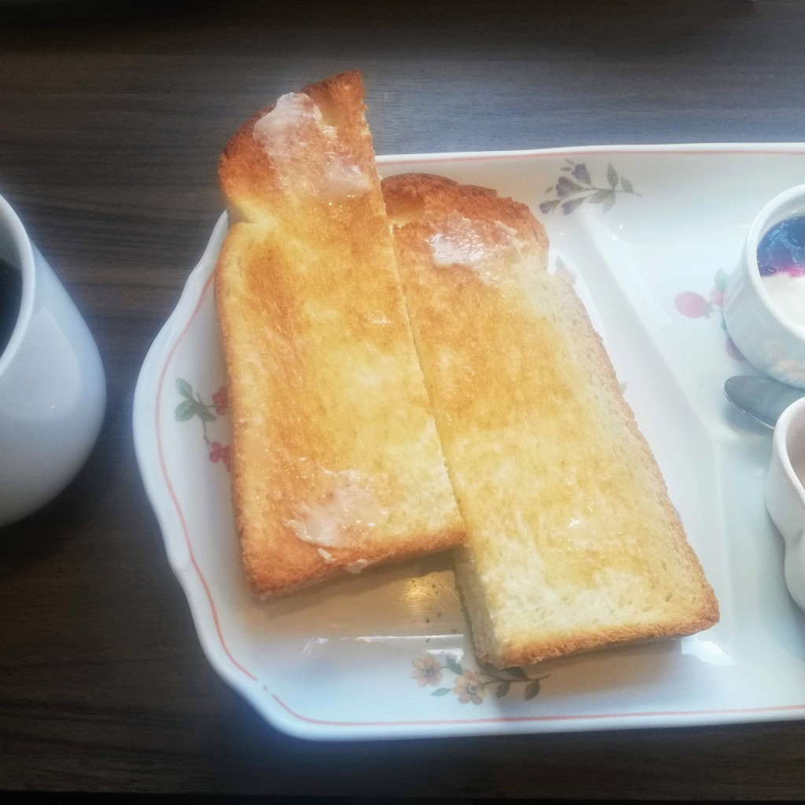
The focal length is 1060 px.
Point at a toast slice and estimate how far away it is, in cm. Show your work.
Location: (324, 354)
Opposite edges: (292, 93), (343, 571)
Size in pixels = √((343 − 292)² + (571 − 93)²) = 481 px
Actual size ≈ 12.5 cm
Distance from the camera = focal length × actual size ÷ size in pixels = 1060 × 12.5 ÷ 481 = 27.5 cm
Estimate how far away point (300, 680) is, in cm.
25.6
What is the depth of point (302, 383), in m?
0.272
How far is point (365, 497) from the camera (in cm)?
26.2
